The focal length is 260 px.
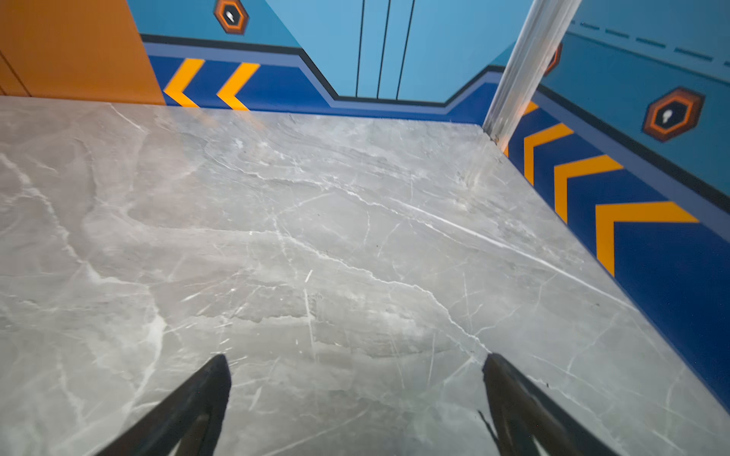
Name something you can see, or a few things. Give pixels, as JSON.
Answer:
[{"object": "hexagon badges", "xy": [673, 114]}]

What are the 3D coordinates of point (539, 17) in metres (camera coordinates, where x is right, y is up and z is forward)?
(0.270, 0.279, 0.377)

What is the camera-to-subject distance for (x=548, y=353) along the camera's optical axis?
0.604 ft

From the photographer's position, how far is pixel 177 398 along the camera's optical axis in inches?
2.83

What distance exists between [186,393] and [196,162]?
288mm

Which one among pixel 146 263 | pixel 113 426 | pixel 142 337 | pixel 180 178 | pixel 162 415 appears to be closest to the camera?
pixel 162 415

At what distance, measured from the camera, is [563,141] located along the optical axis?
36.7 cm

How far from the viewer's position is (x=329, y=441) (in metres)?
0.140

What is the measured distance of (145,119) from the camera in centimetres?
36.0

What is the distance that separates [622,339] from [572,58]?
1.150 feet

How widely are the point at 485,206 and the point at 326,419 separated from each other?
0.253 meters

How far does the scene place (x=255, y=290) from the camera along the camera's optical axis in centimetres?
19.7

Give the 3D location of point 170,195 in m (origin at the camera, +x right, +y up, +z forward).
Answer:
(-0.188, 0.023, 0.260)

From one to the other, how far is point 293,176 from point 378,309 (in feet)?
0.579

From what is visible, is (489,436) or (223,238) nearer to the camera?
(489,436)

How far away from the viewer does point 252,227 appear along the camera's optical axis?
24.1cm

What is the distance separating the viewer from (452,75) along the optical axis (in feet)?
1.445

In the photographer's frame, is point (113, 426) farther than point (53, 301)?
No
